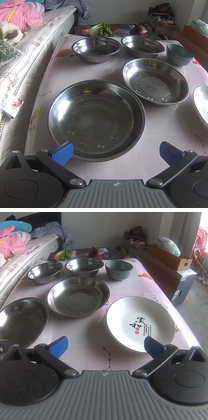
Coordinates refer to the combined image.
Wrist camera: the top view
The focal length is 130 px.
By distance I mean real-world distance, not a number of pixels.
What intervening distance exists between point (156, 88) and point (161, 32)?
1.57 metres

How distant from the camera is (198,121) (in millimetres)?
287

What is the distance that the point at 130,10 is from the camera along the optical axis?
1.57m

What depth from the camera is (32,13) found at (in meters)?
0.66

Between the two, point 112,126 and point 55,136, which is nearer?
point 55,136

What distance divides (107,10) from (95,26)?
129.1cm

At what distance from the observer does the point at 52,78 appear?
38.6cm

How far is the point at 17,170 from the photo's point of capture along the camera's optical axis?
0.200 ft

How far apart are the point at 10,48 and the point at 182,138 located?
60.8cm

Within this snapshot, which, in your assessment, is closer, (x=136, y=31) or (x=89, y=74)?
(x=89, y=74)

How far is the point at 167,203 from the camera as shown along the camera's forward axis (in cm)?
3.9

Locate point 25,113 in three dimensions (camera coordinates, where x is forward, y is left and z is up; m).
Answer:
(0.418, 0.280, -0.029)

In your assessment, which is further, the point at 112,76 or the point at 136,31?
the point at 136,31

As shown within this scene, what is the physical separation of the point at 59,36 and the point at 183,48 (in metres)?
0.81

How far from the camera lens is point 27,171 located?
6.2 centimetres

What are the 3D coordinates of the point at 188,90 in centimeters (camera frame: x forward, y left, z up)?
(31.3, -22.8, 4.0)

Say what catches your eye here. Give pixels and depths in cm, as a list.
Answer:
- table (152, 125): 28.3 cm

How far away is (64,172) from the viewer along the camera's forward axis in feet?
0.22
